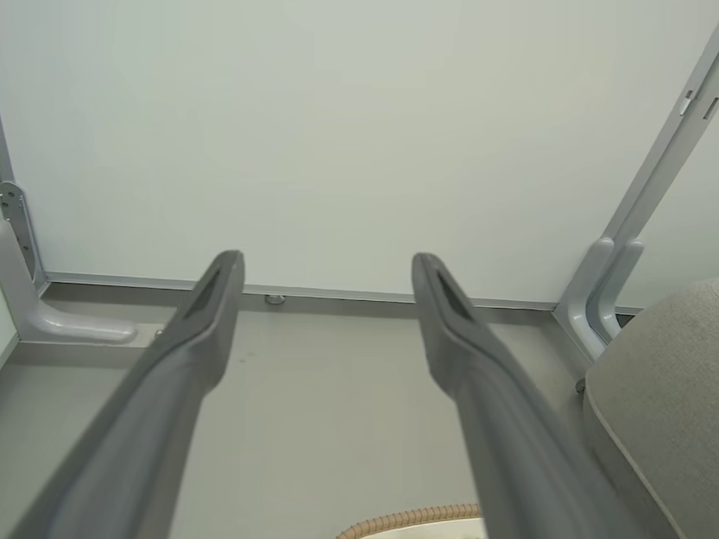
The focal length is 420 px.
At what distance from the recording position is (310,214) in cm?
67.2

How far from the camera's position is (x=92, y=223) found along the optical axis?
2.025ft

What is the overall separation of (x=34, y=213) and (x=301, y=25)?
485 millimetres

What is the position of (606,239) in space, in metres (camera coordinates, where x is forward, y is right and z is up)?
(0.777, 0.433, 0.053)

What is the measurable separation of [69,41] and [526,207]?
700mm

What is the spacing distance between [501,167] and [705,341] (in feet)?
1.134

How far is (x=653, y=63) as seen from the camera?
619 mm

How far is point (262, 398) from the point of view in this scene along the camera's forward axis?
0.606 metres

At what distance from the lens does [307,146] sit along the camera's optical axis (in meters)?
0.607

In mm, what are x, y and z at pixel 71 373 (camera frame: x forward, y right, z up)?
(564, -419, -153)

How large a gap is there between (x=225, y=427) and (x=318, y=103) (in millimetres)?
463

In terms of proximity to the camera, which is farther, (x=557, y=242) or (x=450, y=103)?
(x=557, y=242)

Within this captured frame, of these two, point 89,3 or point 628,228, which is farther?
point 628,228

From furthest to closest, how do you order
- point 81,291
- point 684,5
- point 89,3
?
point 81,291 → point 684,5 → point 89,3

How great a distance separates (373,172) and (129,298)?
476 millimetres

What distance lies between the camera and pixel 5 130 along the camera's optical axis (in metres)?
0.514

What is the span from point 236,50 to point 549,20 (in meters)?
0.405

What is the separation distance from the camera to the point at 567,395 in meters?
0.734

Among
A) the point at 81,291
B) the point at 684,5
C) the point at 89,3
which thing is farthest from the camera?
the point at 81,291

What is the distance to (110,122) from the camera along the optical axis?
537 mm

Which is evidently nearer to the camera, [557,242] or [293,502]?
[293,502]

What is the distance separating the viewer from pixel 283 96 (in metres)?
0.559

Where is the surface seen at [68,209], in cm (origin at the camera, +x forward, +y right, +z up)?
(59.6, -44.5, 9.4)
